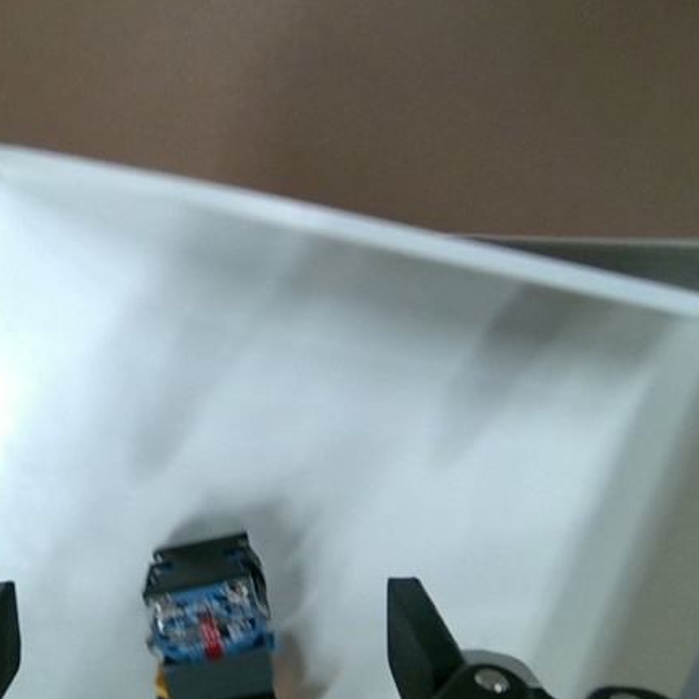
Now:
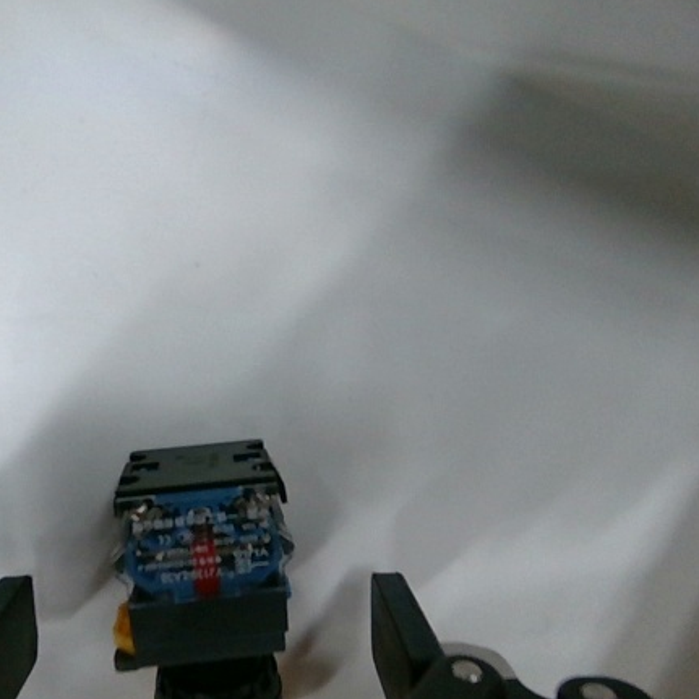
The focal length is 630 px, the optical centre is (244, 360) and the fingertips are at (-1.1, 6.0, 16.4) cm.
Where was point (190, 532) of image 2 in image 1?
[196, 616]
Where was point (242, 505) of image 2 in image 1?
[229, 594]
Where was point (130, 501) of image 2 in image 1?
[154, 598]
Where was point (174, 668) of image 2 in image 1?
out of view
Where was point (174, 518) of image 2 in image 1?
[184, 608]
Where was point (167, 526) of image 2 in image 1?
[180, 614]
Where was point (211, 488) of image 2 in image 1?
[206, 585]
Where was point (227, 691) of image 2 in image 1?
out of view
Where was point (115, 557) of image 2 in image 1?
[148, 637]
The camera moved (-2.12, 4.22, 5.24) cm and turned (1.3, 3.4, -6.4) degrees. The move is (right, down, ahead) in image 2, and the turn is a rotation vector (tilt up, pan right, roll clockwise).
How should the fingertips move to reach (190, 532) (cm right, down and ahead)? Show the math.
Match in image 1: (196, 616)
Lens distortion: small
Without the rotation = (196, 616) rotated by (-1.3, -3.4, 6.4) degrees = (128, 626)
Disparity in y = 626 − 532 = 94 px
Pixels from centre = 626 − 360 = 266 px
Depth = (focal length × move down − pixels from centre × move ahead) ÷ disparity = (630 × 4.22 − 266 × 5.24) ÷ 94 = (2658.6 − 1393.84) ÷ 94 = 1264.76 ÷ 94 = 13.5 cm
Right of the camera = (x − centre x) × depth ÷ focal length = (190 − 244) × 13.5 ÷ 630 = -1.2 cm
Down from the camera = (y − centre y) × depth ÷ focal length = (532 − 360) × 13.5 ÷ 630 = 3.7 cm
From the fingertips = (right, down, depth) − fingertips = (-1.2, 3.7, 13.5) − (-1.1, 6.0, 16.4) = (-0.1, -2.3, -2.9) cm
Would closing now pinch that exact spot? no
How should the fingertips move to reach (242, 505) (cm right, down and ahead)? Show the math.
Match in image 1: (229, 594)
Lens distortion: small
Without the rotation = (229, 594) rotated by (-1.3, -3.4, 6.4) degrees = (164, 606)
Disparity in y = 606 − 505 = 101 px
Pixels from centre = 606 − 360 = 246 px
Depth = (focal length × move down − pixels from centre × move ahead) ÷ disparity = (630 × 4.22 − 246 × 5.24) ÷ 101 = (2658.6 − 1289.04) ÷ 101 = 1369.56 ÷ 101 = 13.6 cm
Right of the camera = (x − centre x) × depth ÷ focal length = (242 − 244) × 13.6 ÷ 630 = 0.0 cm
Down from the camera = (y − centre y) × depth ÷ focal length = (505 − 360) × 13.6 ÷ 630 = 3.1 cm
From the fingertips = (right, down, depth) − fingertips = (0.0, 3.1, 13.6) − (-1.1, 6.0, 16.4) = (1.1, -2.9, -2.8) cm
Would closing now pinch that exact spot? no
